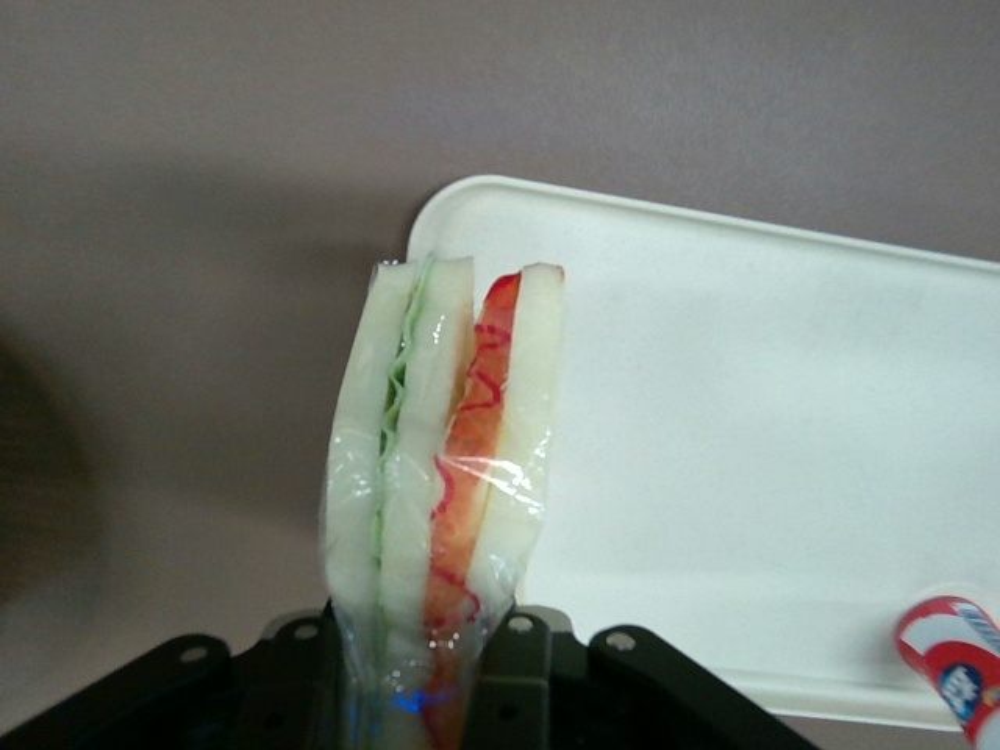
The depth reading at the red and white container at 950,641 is 325mm.
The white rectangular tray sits 308mm from the camera.
